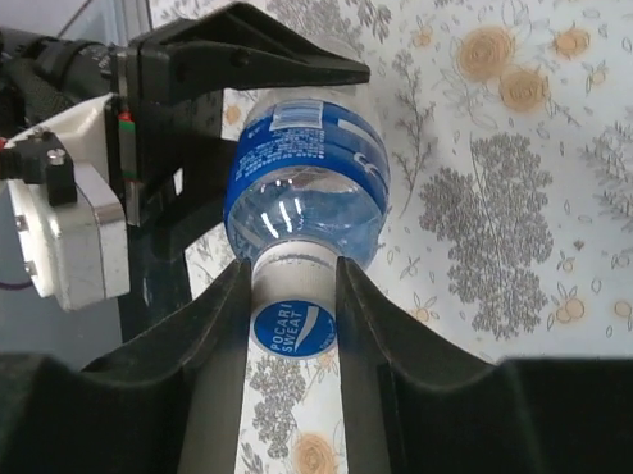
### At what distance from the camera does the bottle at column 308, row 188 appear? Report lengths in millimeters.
Its depth is about 174 millimeters.

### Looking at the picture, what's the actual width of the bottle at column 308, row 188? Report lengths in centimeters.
About 5.8 centimeters.

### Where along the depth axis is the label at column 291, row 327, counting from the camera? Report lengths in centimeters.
Roughly 14.0 centimeters.

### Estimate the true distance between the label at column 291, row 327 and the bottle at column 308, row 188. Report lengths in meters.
They're about 0.052 meters apart.

